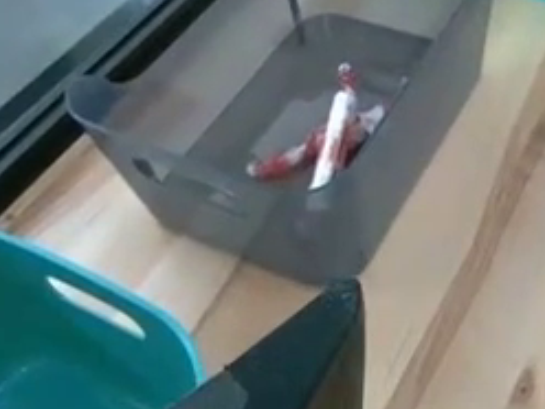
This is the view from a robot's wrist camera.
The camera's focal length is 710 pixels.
Operator: For the log: distance between the surface at [449, 139] and the surface at [126, 264]? A rough figure will do.
Robot: About 7 inches
Operator: What is the distance between the camera and the surface at [416, 12]? A rough figure will do.
Robot: About 16 inches
Operator: How far apart are the surface at [53, 31] and the surface at [205, 67] in real space, point to point? A rough figure will do.
Robot: About 67 inches
Operator: Is the surface at [126, 264] further back in the scene than the surface at [519, 357]?
Robot: Yes
Operator: Can you tell how far the surface at [205, 67] is from the camera? A rough figure will do.
Robot: About 17 inches
Operator: I'm wondering how far the surface at [519, 357] is from the surface at [181, 295]. A rough figure will do.
Robot: About 6 inches
